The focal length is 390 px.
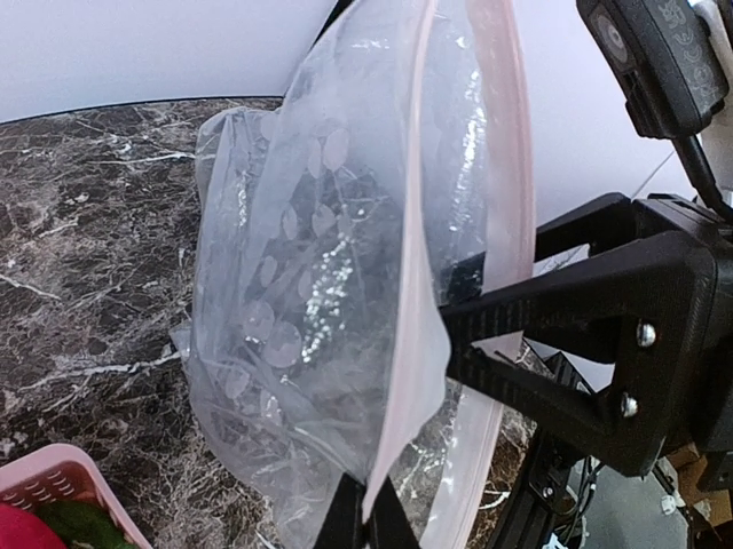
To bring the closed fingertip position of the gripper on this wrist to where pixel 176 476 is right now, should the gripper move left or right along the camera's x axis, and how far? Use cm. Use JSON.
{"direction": "left", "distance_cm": 13.1}

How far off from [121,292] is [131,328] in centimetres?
3.7

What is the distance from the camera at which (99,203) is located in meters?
0.342

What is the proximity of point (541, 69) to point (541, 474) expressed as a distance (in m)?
0.578

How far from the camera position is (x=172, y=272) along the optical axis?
34.5cm

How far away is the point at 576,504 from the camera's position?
0.402 meters

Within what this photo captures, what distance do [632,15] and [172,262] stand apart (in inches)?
14.98

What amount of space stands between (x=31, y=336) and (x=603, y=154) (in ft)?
2.371

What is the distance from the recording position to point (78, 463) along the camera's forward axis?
0.146 m

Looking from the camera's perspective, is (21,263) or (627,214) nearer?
(627,214)

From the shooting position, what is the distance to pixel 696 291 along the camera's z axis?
0.064m

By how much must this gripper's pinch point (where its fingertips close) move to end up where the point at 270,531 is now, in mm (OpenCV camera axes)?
(-66, 135, 152)

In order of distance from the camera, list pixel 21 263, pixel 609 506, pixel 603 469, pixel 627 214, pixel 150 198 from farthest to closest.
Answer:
1. pixel 603 469
2. pixel 609 506
3. pixel 150 198
4. pixel 21 263
5. pixel 627 214

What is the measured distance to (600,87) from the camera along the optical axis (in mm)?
466

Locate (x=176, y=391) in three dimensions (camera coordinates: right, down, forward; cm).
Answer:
(-14.1, 9.1, 27.8)

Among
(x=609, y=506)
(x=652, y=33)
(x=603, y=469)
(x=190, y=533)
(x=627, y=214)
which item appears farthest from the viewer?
(x=603, y=469)

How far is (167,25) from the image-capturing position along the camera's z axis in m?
0.434

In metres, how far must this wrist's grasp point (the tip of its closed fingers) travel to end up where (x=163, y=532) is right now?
0.212

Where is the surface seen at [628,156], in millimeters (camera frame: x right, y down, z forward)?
(409, -180, 475)

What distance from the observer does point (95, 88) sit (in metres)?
0.421

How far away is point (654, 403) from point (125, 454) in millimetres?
297

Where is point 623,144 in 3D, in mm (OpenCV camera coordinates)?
(402, -198, 475)

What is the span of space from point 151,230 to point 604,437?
0.398m

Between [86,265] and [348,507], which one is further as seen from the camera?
[86,265]

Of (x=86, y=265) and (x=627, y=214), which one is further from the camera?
(x=86, y=265)

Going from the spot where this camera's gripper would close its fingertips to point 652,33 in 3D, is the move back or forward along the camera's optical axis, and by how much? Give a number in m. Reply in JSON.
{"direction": "back", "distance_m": 0.029}

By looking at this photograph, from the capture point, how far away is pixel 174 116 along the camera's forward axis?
0.497m
